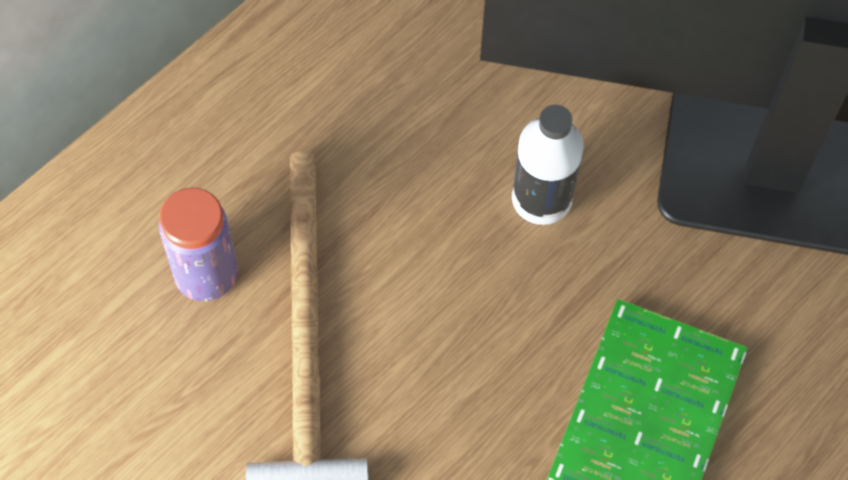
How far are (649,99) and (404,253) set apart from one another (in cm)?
30.7

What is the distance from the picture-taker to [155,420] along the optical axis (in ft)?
5.12

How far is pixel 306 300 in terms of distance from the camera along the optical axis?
1588mm

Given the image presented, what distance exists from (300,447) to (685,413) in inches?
14.20

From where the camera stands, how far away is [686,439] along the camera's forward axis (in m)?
1.55

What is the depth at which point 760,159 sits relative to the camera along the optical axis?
1.61 meters

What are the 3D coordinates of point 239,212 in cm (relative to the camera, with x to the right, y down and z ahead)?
(-18.3, -2.7, 165.4)

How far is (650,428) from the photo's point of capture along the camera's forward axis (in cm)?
155.2

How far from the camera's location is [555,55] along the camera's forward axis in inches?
61.55

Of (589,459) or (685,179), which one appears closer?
(589,459)

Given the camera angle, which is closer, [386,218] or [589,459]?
[589,459]

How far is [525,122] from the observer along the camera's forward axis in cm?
170.1

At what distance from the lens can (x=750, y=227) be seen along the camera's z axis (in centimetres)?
164.3

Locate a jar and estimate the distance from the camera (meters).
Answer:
[198,244], 1.497 meters

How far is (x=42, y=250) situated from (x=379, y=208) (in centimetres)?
33.4

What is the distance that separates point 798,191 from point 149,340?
0.66m

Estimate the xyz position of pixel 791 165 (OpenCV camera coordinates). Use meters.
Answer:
(0.356, -0.072, 1.613)

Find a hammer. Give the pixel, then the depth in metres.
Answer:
[305, 345], 1.569 metres
